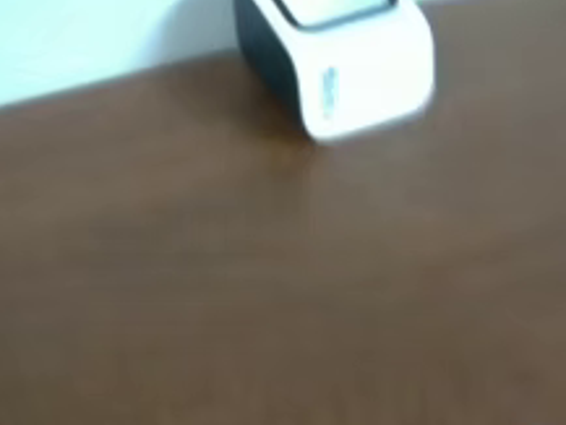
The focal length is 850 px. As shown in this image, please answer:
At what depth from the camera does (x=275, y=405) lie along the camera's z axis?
38.4cm

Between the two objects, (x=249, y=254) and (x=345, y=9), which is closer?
(x=249, y=254)

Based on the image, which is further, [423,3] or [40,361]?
[423,3]

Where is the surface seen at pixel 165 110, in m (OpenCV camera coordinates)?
(-0.080, -0.069, 0.570)

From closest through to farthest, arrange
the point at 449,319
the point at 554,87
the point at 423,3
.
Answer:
the point at 449,319 → the point at 554,87 → the point at 423,3

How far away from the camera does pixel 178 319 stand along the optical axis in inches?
16.70

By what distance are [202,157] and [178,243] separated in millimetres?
80

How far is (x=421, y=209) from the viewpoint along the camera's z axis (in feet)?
1.595

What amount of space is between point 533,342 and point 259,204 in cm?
15.8

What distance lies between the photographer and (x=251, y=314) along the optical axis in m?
0.426

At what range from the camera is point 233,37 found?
634 millimetres

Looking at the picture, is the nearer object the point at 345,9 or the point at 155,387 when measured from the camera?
the point at 155,387

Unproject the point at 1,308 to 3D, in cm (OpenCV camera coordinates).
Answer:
(-14.7, 5.1, 42.9)

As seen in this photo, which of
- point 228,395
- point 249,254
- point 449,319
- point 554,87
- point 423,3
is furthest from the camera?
point 423,3

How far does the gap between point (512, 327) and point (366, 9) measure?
0.218 meters

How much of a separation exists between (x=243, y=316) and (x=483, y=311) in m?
0.111

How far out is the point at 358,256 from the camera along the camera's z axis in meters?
0.457

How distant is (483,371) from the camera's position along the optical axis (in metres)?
0.400

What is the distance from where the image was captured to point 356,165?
0.517m

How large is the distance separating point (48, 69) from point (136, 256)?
20.4 cm

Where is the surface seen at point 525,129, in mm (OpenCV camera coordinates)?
(139, -50, 543)

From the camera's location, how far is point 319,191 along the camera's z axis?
500mm

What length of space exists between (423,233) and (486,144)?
0.089 m
